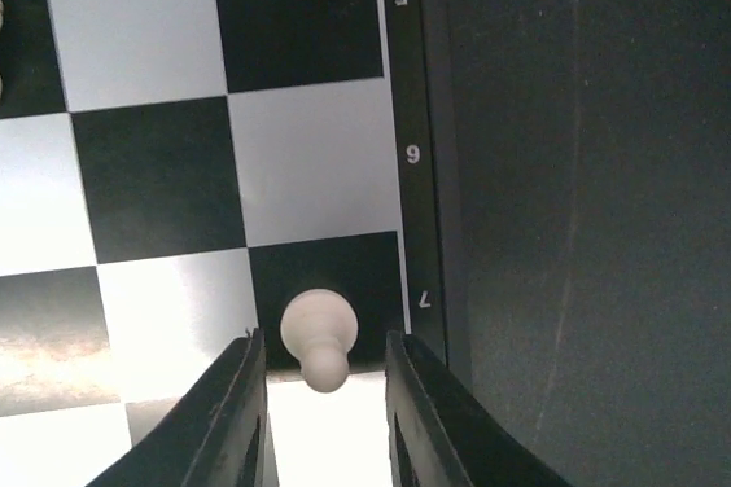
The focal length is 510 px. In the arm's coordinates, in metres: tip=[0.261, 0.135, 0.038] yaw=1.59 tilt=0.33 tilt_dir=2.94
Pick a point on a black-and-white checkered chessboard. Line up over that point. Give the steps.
Black-and-white checkered chessboard: pixel (189, 158)
Spot straight below the gripper: (327, 363)
Gap right in the picture ~ -0.027 m
Gap up in the picture ~ 0.038 m
Picture right, in the arm's axes = (cos(yaw), sin(yaw)) = (cos(1.59), sin(1.59)) = (-0.019, 1.000)
Picture up, in the arm's axes = (-sin(yaw), cos(yaw)) = (-1.000, -0.019)
Move = gap right * picture right + gap up * picture up = -0.027 * (-0.019, 1.000) + 0.038 * (-1.000, -0.019) = (-0.037, -0.028) m
Target = tip + move = (0.261, 0.135) + (-0.037, -0.028) = (0.224, 0.107) m
Length of the move = sqrt((-0.037)**2 + (-0.028)**2) = 0.046 m
Lined up already (within 0.02 m)? 0.046 >= 0.02, so no
